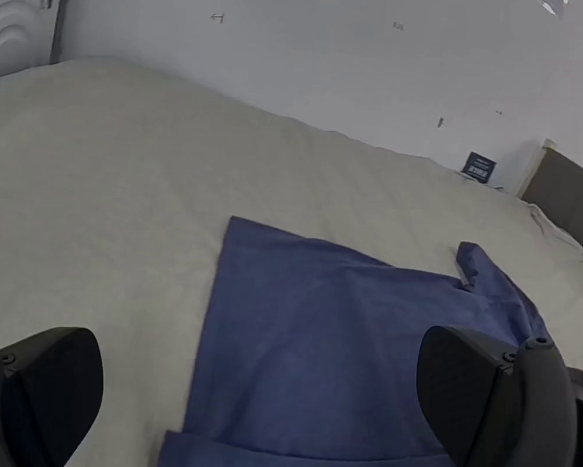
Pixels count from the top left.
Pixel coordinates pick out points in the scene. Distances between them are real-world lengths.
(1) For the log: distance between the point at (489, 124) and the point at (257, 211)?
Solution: 128.5 centimetres
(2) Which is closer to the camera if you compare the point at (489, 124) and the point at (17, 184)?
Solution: the point at (17, 184)
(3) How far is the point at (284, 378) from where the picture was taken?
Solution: 32.1 centimetres
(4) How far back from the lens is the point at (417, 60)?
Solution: 111.5 centimetres
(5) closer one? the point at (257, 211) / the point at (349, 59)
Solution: the point at (257, 211)
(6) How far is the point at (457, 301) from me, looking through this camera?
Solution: 51.8 centimetres
